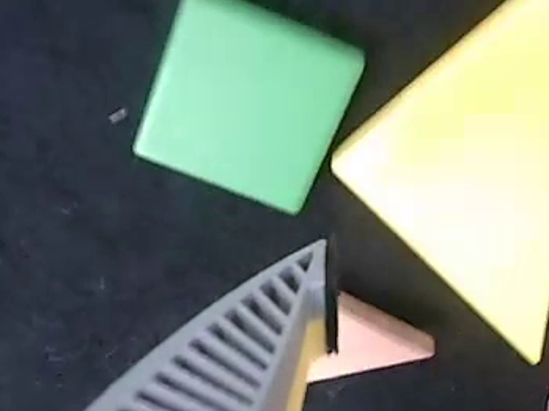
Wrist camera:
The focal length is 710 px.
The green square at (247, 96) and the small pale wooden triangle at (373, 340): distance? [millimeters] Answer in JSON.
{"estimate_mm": 65}
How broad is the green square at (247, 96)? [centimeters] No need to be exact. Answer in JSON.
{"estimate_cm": 3}
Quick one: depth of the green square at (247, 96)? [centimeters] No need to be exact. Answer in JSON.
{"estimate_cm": 14}
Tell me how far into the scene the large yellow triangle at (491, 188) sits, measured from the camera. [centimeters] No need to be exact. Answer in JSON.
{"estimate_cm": 15}
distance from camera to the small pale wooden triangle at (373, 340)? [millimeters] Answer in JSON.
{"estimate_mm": 163}
